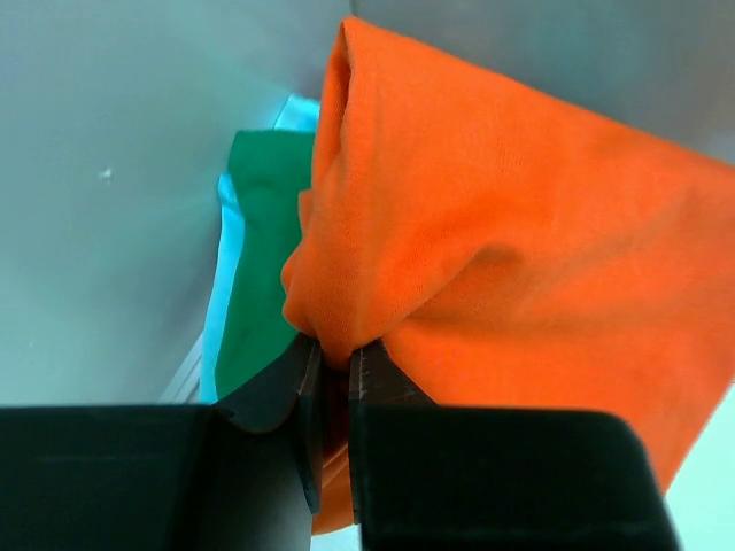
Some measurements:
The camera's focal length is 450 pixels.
Determine whether the light teal t-shirt at (x=226, y=248) is positioned at a distance of less than 570 mm from the camera. Reply YES or NO.
YES
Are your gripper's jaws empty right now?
No, there is fabric pinched between my gripper's jaws.
Estimate depth: the surface at (x=45, y=287). I need it in mm. A rough figure will do.
220
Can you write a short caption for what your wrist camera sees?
A black gripper pinches a piece of bright fabric, with more folded fabric behind it against a grey surface.
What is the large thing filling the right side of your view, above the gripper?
An orange cloth
Where along the depth axis is the surface at (x=162, y=381), counting from the camera? I need it in mm. A rough figure will do.
349
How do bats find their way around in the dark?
Many bats use echolocation, making high-pitched calls and listening for the echoes.
Please compare the green t-shirt at (x=263, y=253) and the surface at (x=113, y=395) and say which is nearer to the camera.
green t-shirt at (x=263, y=253)
